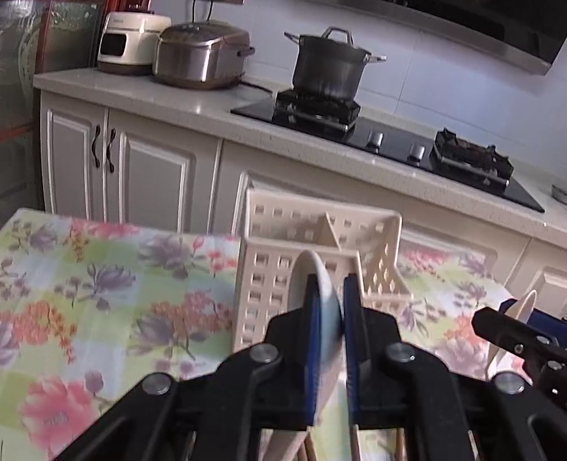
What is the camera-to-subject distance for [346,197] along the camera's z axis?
74.2 centimetres

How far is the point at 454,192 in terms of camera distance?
63.9 cm

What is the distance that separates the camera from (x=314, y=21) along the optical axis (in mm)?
1102

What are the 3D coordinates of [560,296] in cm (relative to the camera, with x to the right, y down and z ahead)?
(69.3, 18.8, 67.4)

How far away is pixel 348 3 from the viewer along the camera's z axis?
0.961 m

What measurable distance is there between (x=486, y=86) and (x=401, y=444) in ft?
3.912

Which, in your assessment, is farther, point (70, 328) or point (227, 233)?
point (227, 233)

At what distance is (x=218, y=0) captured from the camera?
1163mm

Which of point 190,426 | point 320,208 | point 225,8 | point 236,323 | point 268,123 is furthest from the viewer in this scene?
point 225,8

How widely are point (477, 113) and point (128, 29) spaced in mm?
1260

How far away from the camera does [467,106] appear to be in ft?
3.480

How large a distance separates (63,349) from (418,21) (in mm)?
1200

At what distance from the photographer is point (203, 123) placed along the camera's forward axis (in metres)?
0.752

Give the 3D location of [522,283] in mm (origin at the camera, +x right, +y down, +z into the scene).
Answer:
(570, 143, 697)

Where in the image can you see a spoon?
(326,297)

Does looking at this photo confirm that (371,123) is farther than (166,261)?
Yes

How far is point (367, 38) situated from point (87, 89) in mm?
937

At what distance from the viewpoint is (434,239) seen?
72.1 cm
